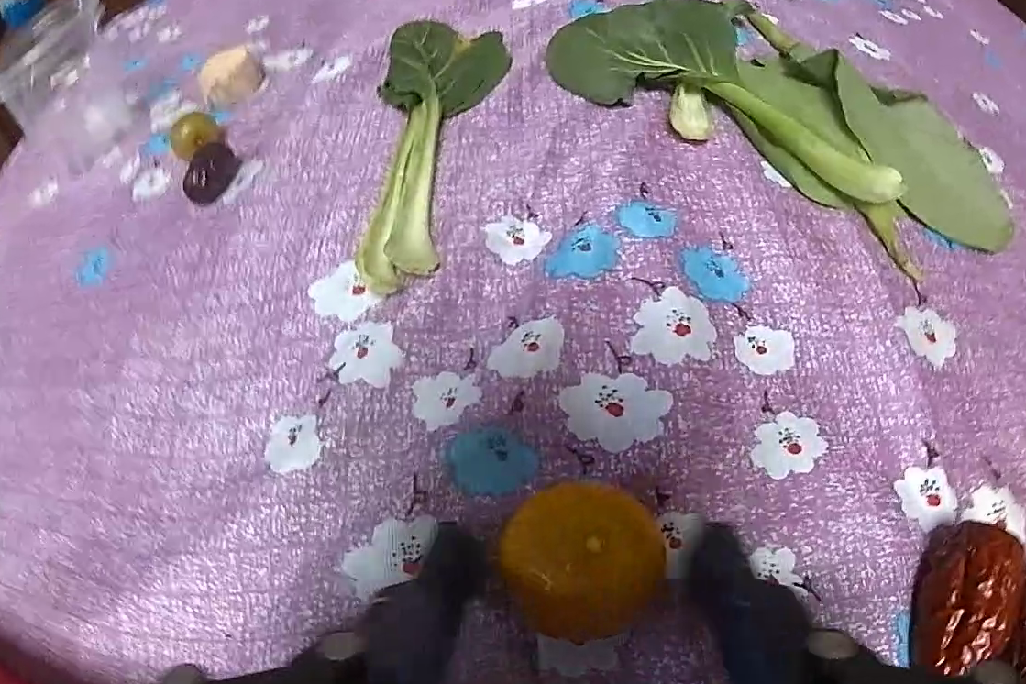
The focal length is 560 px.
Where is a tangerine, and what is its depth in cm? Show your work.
Location: (580, 551)
Opposite edges: (516, 599), (653, 517)
Apparent size = √((653 − 516)² + (599 − 517)²) = 160 px
Real size ≈ 3.1 cm
Depth = focal length × real size / apparent size = 560 × 3.1 / 160 = 10.8 cm
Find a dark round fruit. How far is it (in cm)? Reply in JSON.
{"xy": [214, 167], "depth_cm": 17.0}
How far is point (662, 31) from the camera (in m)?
0.213
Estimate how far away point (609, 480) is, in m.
0.133
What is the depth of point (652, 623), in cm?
11.9
